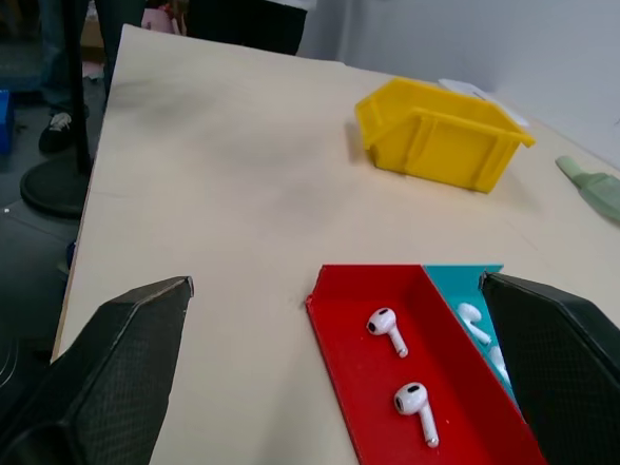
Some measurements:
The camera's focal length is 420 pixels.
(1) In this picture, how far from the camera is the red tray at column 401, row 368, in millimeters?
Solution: 244 millimeters
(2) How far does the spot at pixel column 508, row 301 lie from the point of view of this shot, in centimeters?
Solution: 9.0 centimeters
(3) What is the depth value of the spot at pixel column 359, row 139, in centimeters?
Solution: 54.9 centimeters
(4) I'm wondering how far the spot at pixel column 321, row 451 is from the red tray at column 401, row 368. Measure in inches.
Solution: 2.7 inches
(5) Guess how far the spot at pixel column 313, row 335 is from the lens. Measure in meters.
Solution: 0.267 meters
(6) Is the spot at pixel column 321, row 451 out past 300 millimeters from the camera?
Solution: No
